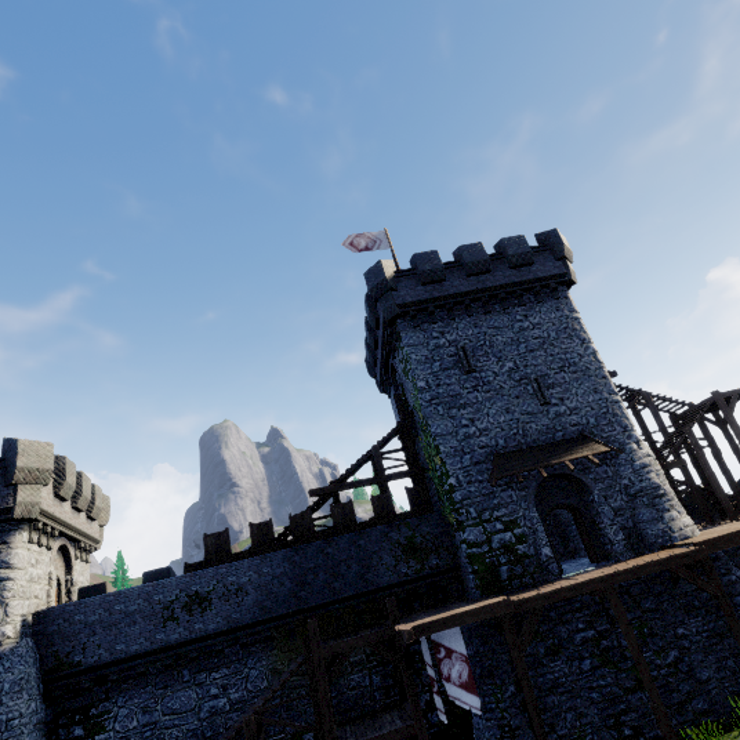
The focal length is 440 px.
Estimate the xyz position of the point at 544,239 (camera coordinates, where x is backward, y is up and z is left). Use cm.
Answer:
(-2525, 741, -1004)

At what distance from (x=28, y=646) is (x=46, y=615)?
135cm

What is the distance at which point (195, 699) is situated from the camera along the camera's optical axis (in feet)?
57.1

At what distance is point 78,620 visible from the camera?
1792 cm

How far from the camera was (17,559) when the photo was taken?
17516mm

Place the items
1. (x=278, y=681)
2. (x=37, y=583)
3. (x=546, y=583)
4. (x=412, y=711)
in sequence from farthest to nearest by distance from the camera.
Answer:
(x=37, y=583) > (x=546, y=583) > (x=278, y=681) > (x=412, y=711)

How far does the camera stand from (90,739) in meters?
16.6

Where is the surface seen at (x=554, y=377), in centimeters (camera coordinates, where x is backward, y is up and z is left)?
(-2198, -39, -938)

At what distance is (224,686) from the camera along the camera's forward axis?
1766 cm

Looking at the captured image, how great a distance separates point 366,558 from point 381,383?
13954 mm

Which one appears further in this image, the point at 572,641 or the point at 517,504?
the point at 517,504

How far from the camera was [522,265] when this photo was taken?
24243 millimetres

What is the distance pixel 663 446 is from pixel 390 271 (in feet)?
60.0

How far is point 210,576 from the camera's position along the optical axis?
1904cm

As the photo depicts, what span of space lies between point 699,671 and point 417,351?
1728cm

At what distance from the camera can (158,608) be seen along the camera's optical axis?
60.2 ft

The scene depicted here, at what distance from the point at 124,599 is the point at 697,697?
74.3 ft

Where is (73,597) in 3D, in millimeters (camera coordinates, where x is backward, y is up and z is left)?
(-22351, -11511, 14911)

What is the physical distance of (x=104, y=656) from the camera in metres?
17.4

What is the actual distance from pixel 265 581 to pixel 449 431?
34.9 ft

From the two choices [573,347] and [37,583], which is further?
[573,347]

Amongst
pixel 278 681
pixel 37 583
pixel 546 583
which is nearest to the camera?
pixel 278 681

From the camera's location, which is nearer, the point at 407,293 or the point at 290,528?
the point at 290,528
